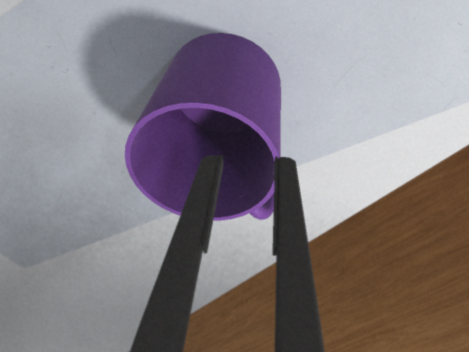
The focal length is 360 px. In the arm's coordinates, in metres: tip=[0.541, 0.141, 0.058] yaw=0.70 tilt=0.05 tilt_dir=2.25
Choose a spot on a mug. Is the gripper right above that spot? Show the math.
Mug: at (201, 133)
Spot straight below the gripper: (264, 22)
Gap right in the image ≈ -0.051 m
Gap up in the image ≈ -0.087 m
Image right, in the arm's axes = (cos(yaw), sin(yaw)) = (cos(0.70), sin(0.70)) = (0.765, 0.644)
Image up, in the arm's axes = (-sin(yaw), cos(yaw)) = (-0.644, 0.765)
Move = gap right × image right + gap up × image up = -0.051 × (0.765, 0.644) + (-0.087) × (-0.644, 0.765) = (0.017, -0.099) m
New position = tip + move = (0.541, 0.141) + (0.017, -0.099) = (0.558, 0.042) m
Length of the move = √(0.017² + (-0.099)²) = 0.100 m
Lined up (within 0.02 m)? 0.100 ≥ 0.02, so no
